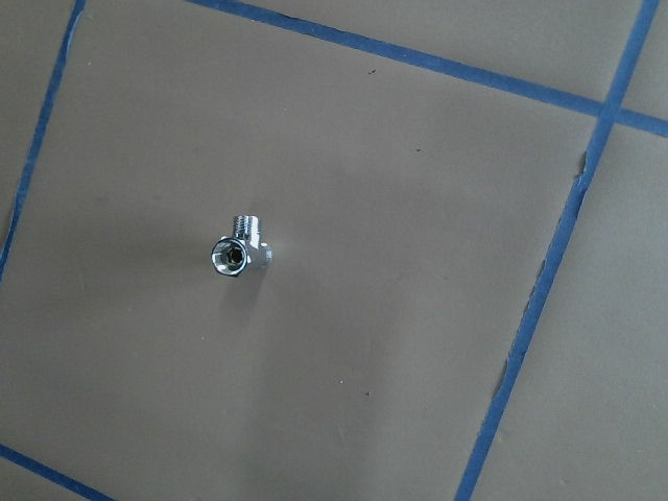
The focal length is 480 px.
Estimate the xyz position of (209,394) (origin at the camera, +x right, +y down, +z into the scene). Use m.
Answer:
(-0.095, 0.110, 0.365)

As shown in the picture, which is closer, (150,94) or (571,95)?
(571,95)

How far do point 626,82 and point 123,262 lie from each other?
1.243 ft

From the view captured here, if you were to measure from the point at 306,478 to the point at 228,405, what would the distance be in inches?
3.09

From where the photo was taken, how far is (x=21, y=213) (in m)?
0.39

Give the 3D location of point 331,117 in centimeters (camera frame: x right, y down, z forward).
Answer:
(-0.3, -9.4, 34.6)

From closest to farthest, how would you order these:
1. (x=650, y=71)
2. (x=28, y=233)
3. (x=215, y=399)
1. (x=650, y=71)
2. (x=215, y=399)
3. (x=28, y=233)

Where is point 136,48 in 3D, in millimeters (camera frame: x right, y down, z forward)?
(-153, -154, 371)

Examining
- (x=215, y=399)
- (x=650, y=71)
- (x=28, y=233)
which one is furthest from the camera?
(x=28, y=233)

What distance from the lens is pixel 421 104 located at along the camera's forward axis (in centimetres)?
33.6

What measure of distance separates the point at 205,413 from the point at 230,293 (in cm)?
9.4

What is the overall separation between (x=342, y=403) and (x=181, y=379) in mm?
125

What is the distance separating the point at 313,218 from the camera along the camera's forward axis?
35.0 centimetres

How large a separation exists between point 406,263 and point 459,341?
0.07m

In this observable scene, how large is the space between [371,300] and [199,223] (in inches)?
5.54

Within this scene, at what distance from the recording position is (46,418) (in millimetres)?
388

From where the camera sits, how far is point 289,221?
0.35 m

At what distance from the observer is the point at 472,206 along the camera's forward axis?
0.33 metres

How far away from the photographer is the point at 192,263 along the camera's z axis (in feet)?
1.20

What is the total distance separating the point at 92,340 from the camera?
0.38 m

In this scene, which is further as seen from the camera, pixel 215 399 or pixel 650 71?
pixel 215 399

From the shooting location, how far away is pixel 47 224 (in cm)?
38.6

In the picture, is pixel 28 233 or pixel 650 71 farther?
pixel 28 233
